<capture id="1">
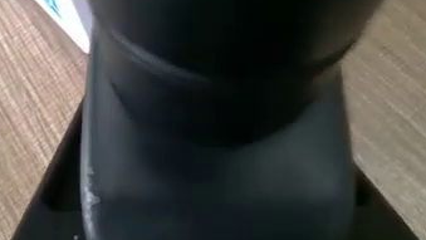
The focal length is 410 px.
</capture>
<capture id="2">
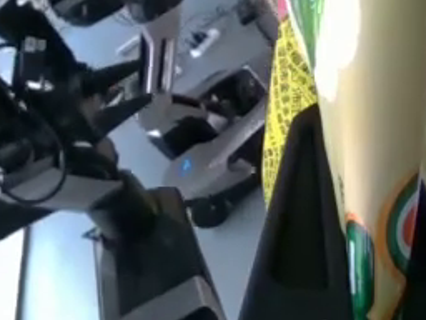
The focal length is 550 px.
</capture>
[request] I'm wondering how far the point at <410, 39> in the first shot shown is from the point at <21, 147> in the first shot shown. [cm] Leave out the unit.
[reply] 16.6
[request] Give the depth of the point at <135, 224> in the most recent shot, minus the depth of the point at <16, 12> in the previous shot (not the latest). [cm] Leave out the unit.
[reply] 60.4
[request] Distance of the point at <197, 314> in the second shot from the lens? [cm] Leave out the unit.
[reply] 64.9
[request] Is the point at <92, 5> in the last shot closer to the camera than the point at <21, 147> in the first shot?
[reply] no
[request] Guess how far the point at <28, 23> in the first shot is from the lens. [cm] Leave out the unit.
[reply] 18.9
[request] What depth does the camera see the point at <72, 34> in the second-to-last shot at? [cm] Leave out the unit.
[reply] 17.3
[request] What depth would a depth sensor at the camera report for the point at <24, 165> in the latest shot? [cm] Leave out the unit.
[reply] 70.9
